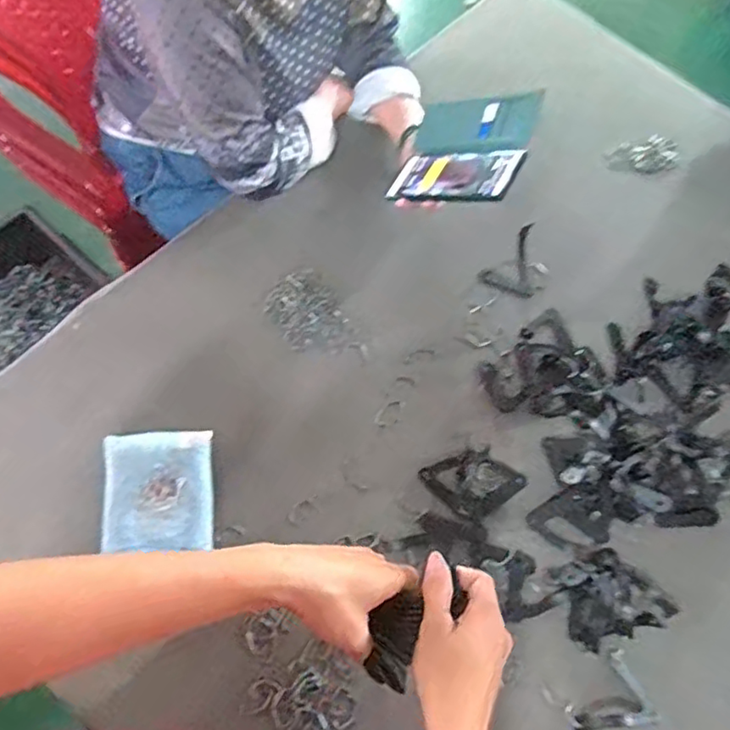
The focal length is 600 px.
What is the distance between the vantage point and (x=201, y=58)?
0.664 m

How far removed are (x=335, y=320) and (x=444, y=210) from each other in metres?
0.244

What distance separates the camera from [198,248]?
2.640 ft

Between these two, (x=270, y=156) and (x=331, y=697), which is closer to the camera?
(x=331, y=697)

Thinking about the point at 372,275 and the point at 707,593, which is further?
the point at 372,275

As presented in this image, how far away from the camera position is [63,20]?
1041 mm

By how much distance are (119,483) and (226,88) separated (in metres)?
0.468

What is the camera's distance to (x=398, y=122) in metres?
0.903

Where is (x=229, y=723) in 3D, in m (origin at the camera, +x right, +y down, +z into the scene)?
(-0.140, 0.370, 0.600)

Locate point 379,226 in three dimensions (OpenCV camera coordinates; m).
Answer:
(0.020, -0.200, 0.875)

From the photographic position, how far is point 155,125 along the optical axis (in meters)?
0.877

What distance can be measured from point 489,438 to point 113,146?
0.736 m

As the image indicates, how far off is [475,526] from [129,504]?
39.2 centimetres

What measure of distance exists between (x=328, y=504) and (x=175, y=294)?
338 millimetres

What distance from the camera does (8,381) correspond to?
2.340ft

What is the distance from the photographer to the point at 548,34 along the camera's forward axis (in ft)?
3.473

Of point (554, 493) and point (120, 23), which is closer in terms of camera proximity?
point (554, 493)

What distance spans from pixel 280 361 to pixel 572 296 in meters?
0.409

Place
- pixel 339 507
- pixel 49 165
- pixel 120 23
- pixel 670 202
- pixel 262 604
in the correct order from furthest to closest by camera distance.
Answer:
pixel 49 165 > pixel 670 202 > pixel 120 23 > pixel 339 507 > pixel 262 604

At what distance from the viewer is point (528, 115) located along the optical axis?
2.539 ft

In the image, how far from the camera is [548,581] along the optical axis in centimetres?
67.3

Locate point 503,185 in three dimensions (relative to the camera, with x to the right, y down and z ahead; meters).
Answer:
(0.164, -0.214, 0.727)

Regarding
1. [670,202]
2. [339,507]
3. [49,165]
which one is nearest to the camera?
[339,507]
